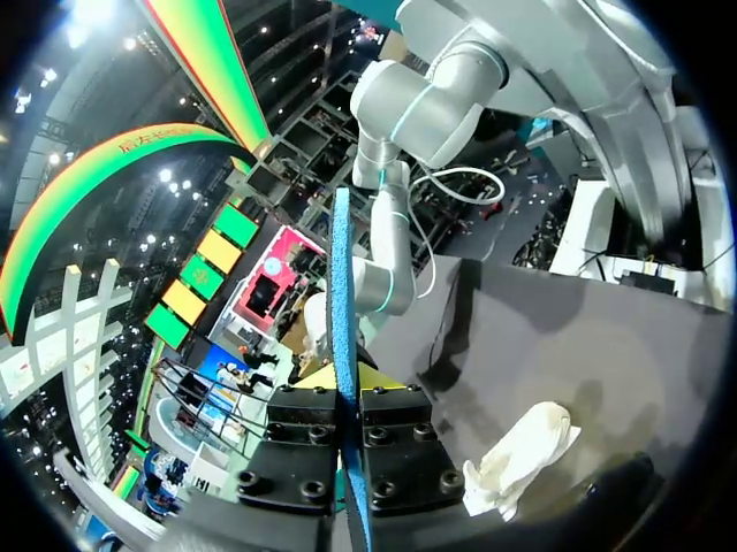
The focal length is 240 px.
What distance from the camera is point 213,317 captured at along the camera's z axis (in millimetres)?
6431

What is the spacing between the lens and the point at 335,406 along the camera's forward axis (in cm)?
7.9

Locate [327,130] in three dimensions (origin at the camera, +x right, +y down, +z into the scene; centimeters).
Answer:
(-32.1, -144.3, 211.8)

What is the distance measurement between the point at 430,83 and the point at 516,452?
0.578 meters

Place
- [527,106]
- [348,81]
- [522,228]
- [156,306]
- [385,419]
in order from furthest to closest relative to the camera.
[156,306] > [348,81] > [522,228] > [527,106] > [385,419]

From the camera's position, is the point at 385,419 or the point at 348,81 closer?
the point at 385,419

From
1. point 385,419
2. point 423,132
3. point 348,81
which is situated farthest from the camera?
point 348,81

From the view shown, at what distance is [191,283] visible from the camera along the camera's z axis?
6193 millimetres

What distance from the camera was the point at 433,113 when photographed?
26.5 cm

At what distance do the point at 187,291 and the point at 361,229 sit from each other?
6.572m

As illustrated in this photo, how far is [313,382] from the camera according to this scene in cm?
9.5

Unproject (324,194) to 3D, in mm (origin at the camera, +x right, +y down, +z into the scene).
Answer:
(-345, -775, 2260)

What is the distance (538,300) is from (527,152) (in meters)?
2.654

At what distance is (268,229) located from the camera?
258.74 inches

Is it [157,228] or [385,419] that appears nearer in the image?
[385,419]

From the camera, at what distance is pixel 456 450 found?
1.241 ft

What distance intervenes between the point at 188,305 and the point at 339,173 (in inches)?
265.26

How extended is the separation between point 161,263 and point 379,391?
8.362m

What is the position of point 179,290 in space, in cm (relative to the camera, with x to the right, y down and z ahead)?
(-562.2, 48.1, 607.1)

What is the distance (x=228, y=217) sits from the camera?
20.345 ft

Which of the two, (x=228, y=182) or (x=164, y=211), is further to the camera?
(x=228, y=182)

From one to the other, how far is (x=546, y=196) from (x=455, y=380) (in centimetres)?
186.0

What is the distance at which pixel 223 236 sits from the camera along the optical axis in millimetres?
6253
